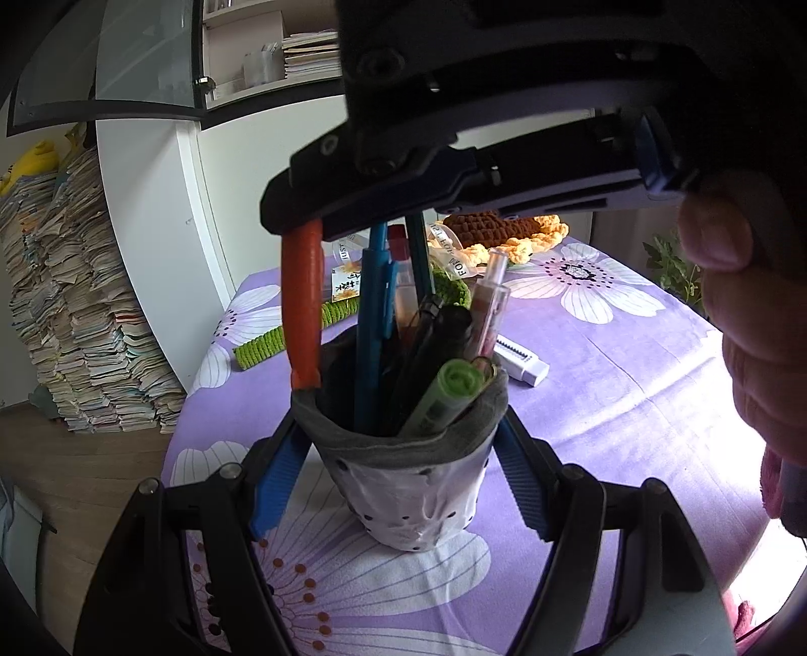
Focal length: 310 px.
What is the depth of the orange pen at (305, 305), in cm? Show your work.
Physical size: about 1.2 cm
Edge pixels: (281, 305), (322, 305)
Size in pixels = 322 - 281 = 41 px
Depth = focal length * physical size / size in pixels = 310 * 1.2 / 41 = 9.1 cm
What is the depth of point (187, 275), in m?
0.554
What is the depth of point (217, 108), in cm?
45.2
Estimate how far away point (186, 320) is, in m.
0.605
